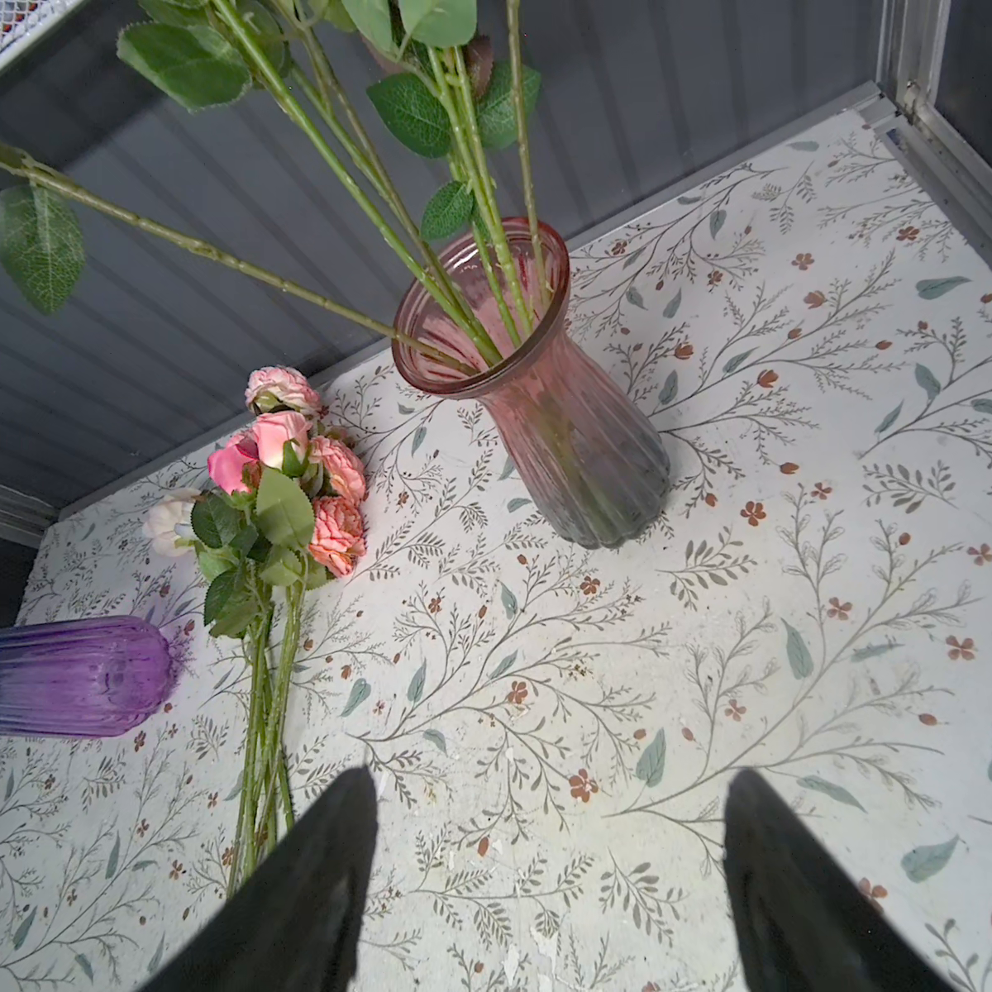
Q1. If the gripper moves 6 in in the direction it points, is it still short of the pink rose seen at column 338, row 546, or not?
A1. yes

Q2. Where does the pink vase seen at column 586, row 449 sit, left or right, with respect to the gripper?
A2. right

Q3. How far to the left or right of where the gripper is pointing is the pink rose seen at column 338, row 546? Report lengths in inches.
A3. left: 7.2 in

Q4. Would the gripper still be short of the pink vase seen at column 586, row 449 after advancing 6 in in the direction it points?
A4. yes

